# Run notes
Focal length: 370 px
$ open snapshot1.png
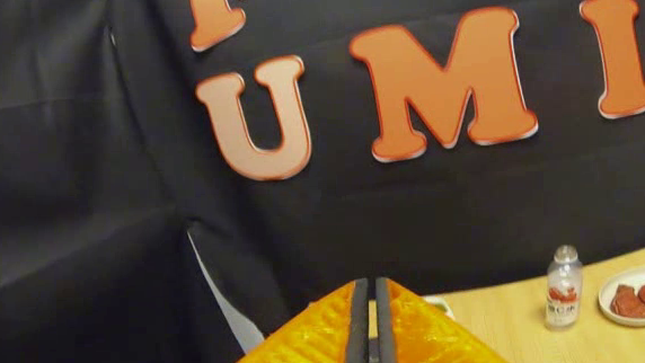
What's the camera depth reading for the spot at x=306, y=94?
Roughly 768 mm.

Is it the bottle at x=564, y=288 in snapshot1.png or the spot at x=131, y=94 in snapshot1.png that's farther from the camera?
The spot at x=131, y=94 in snapshot1.png.

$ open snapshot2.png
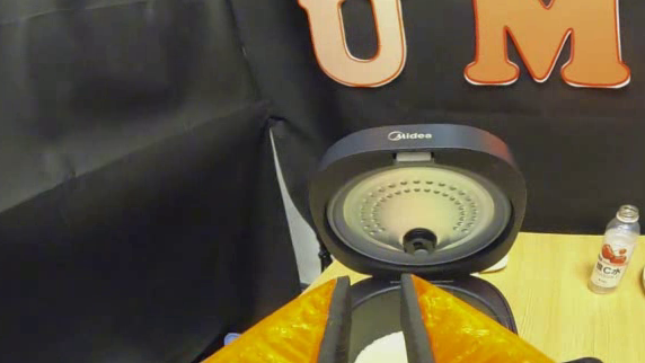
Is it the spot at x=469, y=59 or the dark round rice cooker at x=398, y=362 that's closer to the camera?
The dark round rice cooker at x=398, y=362.

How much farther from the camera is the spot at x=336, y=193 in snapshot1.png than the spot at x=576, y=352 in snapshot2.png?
434 mm.

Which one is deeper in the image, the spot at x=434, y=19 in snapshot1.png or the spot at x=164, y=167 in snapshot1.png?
The spot at x=164, y=167 in snapshot1.png.

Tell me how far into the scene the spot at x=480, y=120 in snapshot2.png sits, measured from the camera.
Roughly 728 mm.

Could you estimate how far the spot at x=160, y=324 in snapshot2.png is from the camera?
Roughly 871 mm.

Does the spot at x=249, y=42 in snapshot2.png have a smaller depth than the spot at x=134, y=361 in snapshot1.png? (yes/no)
No.

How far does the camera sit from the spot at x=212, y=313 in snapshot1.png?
Roughly 1093 mm.

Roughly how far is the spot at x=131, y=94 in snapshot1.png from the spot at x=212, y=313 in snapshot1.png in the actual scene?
Roughly 817 mm.

